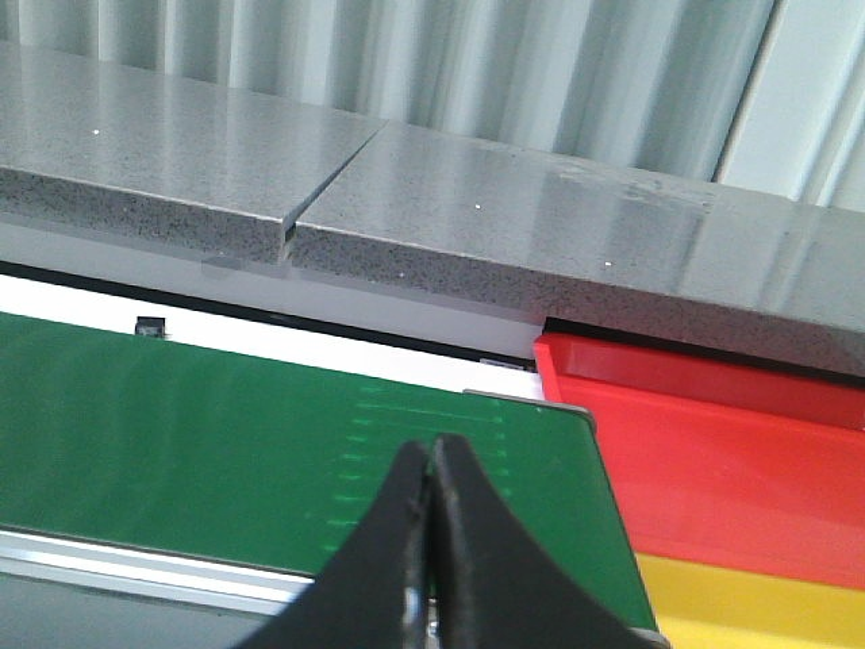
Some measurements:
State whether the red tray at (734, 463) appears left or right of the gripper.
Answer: Should be right.
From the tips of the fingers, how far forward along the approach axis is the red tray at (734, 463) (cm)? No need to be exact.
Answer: I'd say 33 cm.
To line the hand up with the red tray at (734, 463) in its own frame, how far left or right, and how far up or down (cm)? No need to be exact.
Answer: Move 22 cm to the right and 21 cm down.
